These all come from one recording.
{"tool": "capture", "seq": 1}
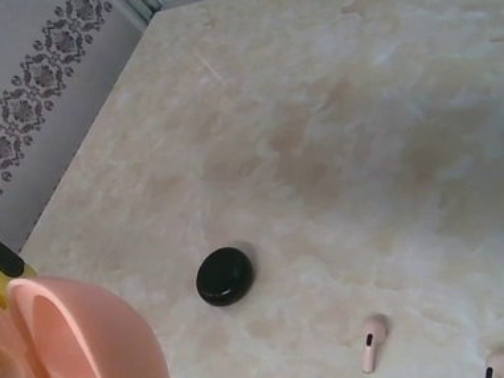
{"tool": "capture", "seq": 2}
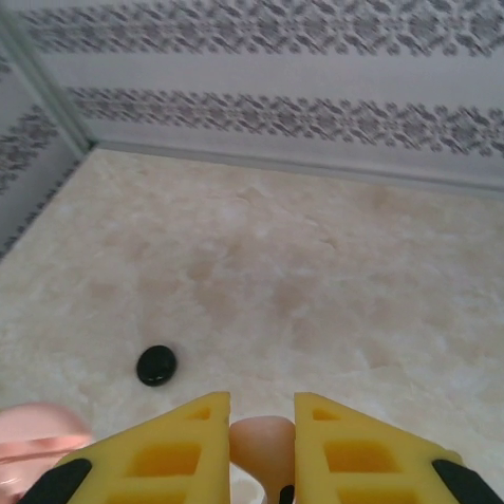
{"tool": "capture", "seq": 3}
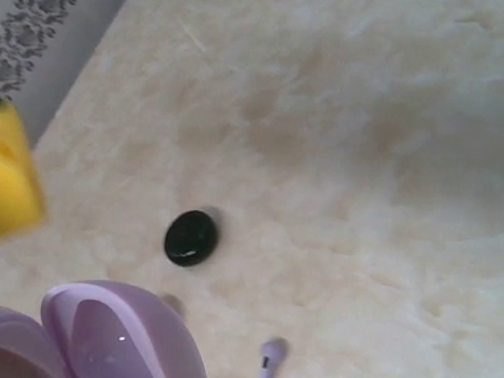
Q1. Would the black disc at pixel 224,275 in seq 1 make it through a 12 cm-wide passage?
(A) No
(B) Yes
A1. B

